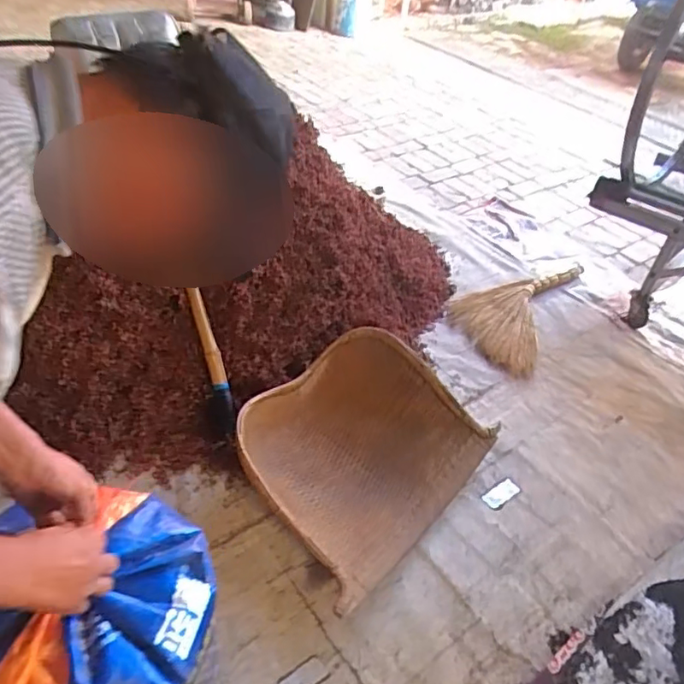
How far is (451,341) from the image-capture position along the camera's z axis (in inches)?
77.24

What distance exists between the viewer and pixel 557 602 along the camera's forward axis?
1374 mm

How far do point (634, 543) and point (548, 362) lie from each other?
0.647 m

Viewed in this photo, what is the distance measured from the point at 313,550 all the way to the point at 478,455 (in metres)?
0.537

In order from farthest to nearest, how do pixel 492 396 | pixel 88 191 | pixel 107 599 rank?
pixel 492 396 → pixel 107 599 → pixel 88 191

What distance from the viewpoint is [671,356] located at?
6.571 ft

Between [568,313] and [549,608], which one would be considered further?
[568,313]

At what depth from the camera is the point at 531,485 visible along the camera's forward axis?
5.214ft

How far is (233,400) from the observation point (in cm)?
158.9

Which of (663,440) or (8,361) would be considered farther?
(663,440)

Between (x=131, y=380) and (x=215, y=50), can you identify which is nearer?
(x=215, y=50)

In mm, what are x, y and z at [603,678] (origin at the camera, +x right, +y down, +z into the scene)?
(573, 739, 1255)

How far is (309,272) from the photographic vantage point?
1.788m

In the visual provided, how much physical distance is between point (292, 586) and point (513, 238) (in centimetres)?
170.1

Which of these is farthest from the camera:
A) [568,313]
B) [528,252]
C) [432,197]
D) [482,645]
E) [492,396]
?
[432,197]

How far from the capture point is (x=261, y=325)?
166.1 cm

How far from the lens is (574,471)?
64.79 inches

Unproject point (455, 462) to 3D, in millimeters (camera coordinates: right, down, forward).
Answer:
(310, 329, 1564)

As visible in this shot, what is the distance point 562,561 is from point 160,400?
3.739 feet

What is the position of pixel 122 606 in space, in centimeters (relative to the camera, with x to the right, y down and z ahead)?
(-27.2, 32.8, 70.8)

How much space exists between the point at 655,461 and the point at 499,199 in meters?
1.379

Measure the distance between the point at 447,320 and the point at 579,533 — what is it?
31.95 inches

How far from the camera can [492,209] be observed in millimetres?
2546
